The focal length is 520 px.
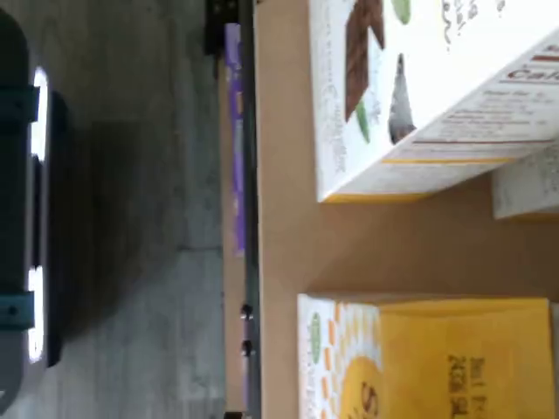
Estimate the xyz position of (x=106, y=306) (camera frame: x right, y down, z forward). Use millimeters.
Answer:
(-315, 153, 925)

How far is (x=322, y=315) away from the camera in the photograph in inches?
7.32

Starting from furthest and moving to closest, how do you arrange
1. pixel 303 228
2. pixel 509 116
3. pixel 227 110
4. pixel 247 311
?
pixel 227 110 → pixel 247 311 → pixel 303 228 → pixel 509 116

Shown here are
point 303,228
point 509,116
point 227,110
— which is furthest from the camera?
point 227,110

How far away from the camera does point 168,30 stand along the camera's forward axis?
100.6cm

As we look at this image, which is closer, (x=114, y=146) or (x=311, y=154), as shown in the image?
(x=311, y=154)

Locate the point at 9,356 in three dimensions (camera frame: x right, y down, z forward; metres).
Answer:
(-0.310, 0.153, 0.591)

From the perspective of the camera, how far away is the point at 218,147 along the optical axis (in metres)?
0.990

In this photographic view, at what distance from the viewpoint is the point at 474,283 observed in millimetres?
265

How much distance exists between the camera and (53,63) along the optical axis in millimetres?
967

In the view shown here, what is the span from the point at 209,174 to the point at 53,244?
0.993 feet

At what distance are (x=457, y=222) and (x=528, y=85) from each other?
0.169 m

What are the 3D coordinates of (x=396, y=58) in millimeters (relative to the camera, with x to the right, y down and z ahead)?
(30, -44, 144)

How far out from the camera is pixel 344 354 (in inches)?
6.10

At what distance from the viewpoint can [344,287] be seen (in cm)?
25.7

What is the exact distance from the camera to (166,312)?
938 millimetres

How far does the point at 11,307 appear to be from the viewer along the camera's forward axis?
57.7cm

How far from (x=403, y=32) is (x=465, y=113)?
3.0cm

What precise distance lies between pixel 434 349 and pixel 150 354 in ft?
2.862

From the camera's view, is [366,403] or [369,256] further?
[369,256]

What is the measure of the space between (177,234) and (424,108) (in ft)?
2.833

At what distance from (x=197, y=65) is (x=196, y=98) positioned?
0.064 meters
